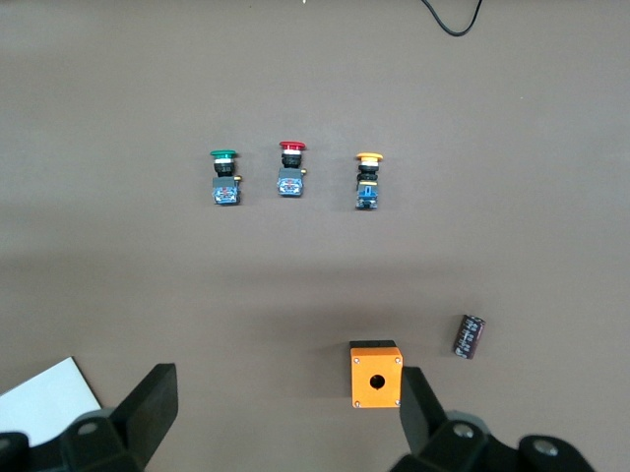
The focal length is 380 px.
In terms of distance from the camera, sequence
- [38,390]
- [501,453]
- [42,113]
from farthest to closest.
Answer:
[42,113], [38,390], [501,453]

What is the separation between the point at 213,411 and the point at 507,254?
0.532 m

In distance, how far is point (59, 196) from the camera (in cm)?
59.3

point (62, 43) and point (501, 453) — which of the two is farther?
point (62, 43)

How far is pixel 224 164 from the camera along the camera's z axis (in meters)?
0.552

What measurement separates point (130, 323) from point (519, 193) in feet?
2.103

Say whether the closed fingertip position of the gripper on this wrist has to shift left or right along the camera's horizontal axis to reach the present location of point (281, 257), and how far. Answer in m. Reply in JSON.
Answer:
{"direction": "left", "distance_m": 0.046}

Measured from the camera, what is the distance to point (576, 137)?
56.3 cm

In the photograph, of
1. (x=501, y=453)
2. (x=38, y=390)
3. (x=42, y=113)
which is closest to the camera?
(x=501, y=453)

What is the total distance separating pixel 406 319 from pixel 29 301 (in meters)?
0.606

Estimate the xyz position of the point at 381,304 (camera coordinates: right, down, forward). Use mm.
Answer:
(100, 104, 595)

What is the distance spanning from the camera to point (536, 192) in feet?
1.877

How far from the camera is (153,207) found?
0.590 metres

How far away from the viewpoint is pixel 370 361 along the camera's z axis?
54.1 centimetres

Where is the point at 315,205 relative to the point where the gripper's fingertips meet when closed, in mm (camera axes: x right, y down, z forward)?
(8, -110, 419)

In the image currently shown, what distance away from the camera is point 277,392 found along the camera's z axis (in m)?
0.614

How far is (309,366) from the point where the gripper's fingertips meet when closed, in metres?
0.467

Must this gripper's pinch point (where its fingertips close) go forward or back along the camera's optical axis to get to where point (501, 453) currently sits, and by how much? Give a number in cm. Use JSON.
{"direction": "back", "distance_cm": 6.2}

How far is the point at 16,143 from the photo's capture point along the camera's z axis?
587 mm

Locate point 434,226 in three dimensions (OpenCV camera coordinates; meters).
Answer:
(0.179, -0.017, 0.581)

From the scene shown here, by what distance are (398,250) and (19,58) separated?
0.646 m

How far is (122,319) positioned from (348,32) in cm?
56.5

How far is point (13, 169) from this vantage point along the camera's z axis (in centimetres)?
59.1

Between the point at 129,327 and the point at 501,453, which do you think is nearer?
the point at 501,453

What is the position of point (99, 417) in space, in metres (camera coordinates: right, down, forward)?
(-0.067, 0.055, 0.115)

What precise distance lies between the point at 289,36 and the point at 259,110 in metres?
0.117
